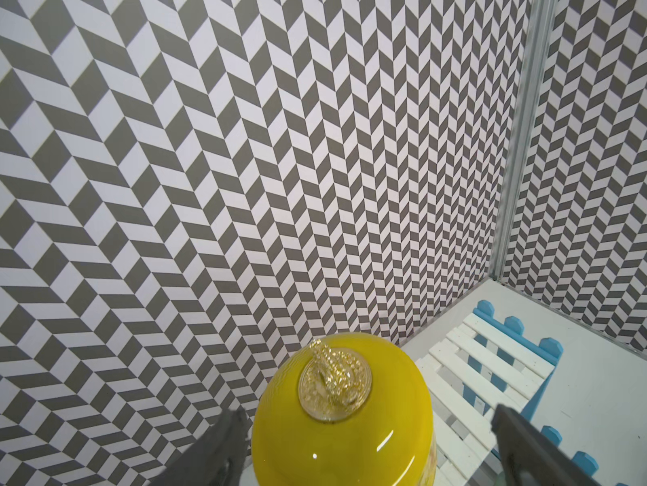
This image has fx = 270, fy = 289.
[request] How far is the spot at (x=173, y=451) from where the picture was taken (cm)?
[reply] I'd say 44.1cm.
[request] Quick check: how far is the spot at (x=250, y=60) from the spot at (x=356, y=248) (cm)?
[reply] About 29.6cm apart.
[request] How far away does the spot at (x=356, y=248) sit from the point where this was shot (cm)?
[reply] About 48.7cm from the camera.
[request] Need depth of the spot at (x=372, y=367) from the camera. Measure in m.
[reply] I'd estimate 0.179m.
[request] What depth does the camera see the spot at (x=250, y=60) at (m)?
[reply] Maybe 0.311m.
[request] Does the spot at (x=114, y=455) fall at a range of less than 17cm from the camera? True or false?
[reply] False
